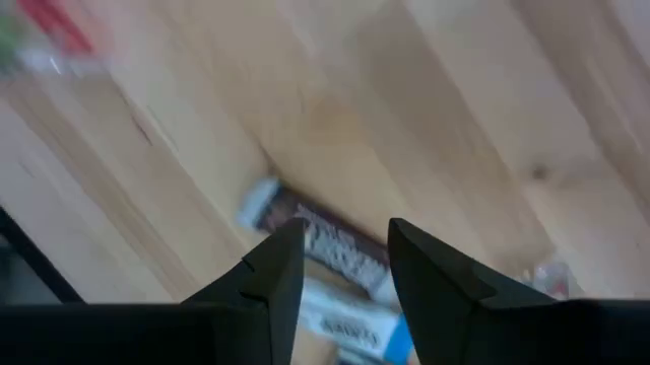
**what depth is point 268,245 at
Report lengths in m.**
~0.082 m

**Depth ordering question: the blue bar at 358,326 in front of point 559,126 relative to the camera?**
no

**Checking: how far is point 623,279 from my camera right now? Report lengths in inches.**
~5.5 in

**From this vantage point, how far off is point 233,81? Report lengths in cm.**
~15.5 cm

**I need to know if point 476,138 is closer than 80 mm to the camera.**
no

